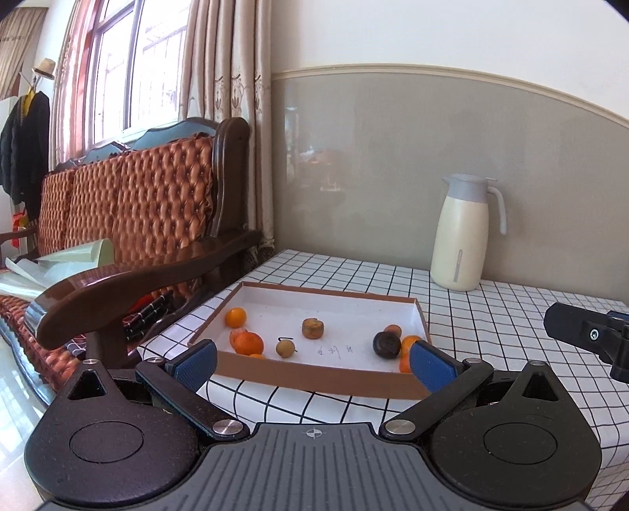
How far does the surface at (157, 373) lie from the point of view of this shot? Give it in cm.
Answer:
8 centimetres
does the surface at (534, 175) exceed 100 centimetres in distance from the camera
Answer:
no
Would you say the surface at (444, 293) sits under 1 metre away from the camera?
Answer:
yes
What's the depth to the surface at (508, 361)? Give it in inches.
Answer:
16 inches
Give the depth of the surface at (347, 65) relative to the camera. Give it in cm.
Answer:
68 centimetres
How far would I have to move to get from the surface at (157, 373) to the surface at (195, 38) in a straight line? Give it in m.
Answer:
1.07 metres
